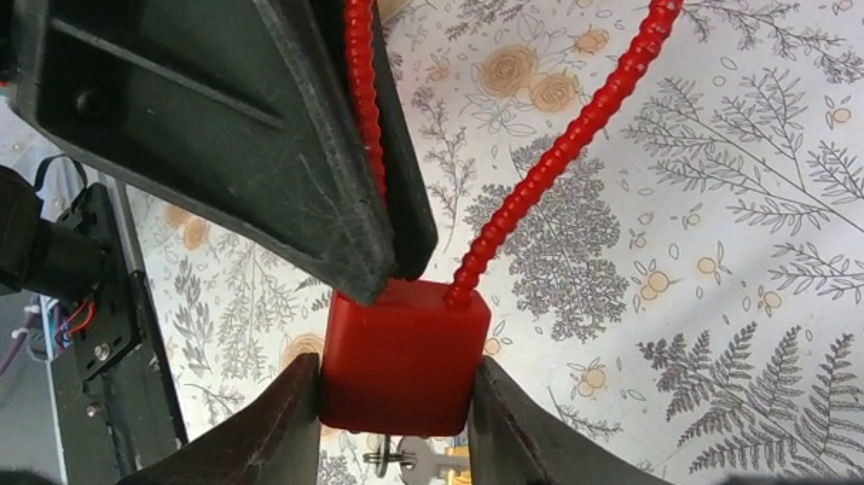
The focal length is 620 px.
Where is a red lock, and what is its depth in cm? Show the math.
Location: (404, 343)
Endpoints: (396, 434), (413, 281)
Size in pixels = √((413 − 396)² + (434 − 281)²) = 154 px
True size ≈ 3.5 cm
Distance = focal length × true size ÷ size in pixels = 620 × 3.5 ÷ 154 = 14.1 cm
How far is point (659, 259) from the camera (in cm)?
32.3
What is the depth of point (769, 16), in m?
0.333
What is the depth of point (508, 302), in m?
0.358
